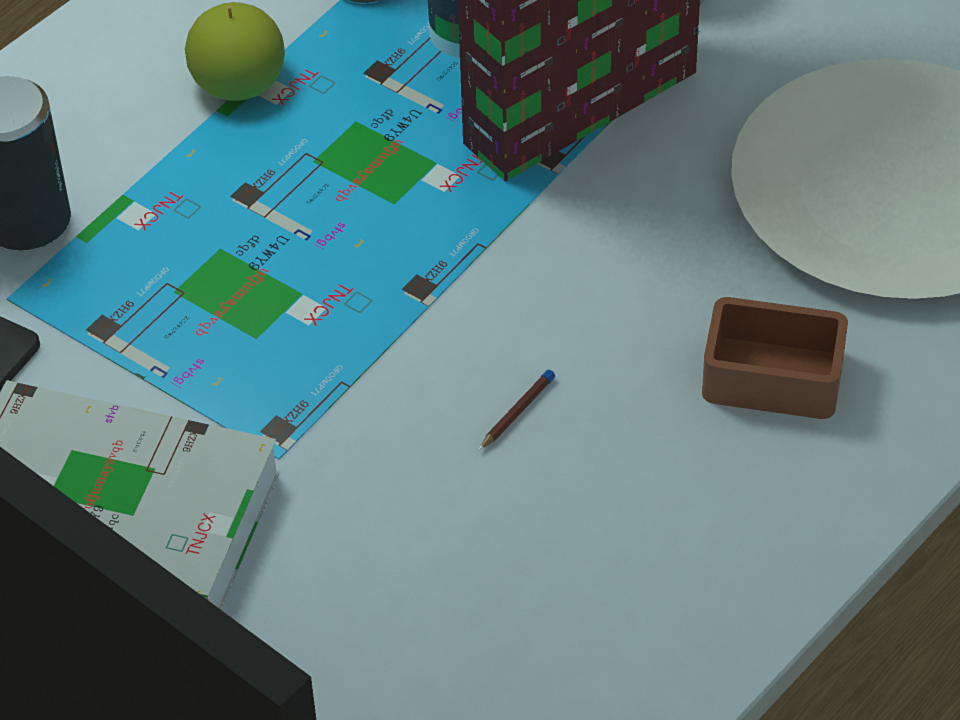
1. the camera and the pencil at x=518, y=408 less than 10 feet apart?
yes
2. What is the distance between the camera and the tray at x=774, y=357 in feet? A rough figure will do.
roughly 6 feet
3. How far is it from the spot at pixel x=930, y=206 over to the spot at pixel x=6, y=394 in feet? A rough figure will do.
roughly 2 feet
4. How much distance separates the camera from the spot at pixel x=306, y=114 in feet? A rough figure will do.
roughly 7 feet
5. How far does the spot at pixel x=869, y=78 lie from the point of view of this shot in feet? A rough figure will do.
roughly 7 feet
